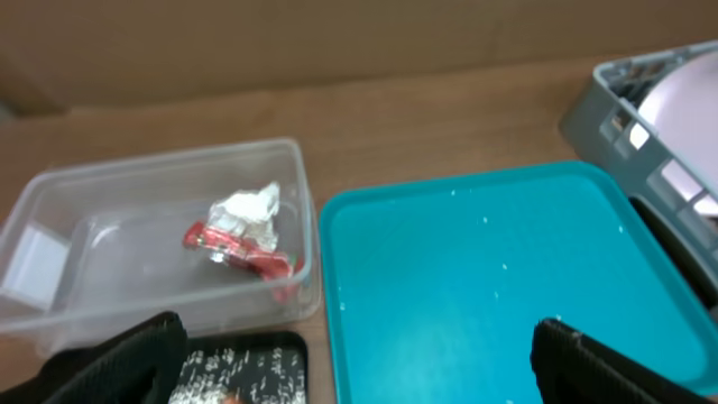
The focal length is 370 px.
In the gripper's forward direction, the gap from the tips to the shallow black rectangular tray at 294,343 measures 8.6in.
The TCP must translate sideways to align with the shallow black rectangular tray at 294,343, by 2.8in left.
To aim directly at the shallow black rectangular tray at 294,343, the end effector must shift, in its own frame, down.
